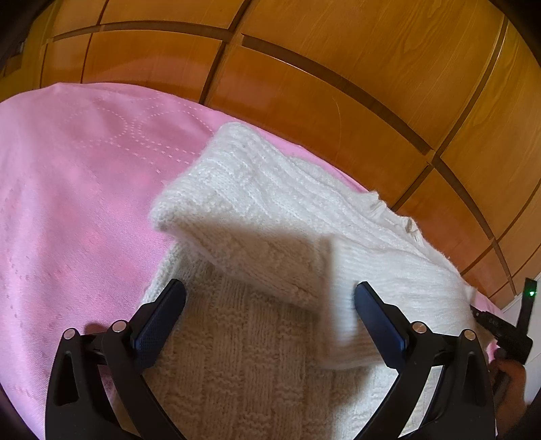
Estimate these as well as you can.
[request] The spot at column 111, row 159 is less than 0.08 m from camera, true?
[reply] no
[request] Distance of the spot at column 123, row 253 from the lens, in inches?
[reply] 3.4 in
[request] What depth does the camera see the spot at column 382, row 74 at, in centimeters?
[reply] 20.0 cm
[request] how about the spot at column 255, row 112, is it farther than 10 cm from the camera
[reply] yes
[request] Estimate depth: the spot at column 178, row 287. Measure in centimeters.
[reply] 8.8 cm
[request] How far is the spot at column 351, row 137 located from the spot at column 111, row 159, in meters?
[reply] 0.297 m
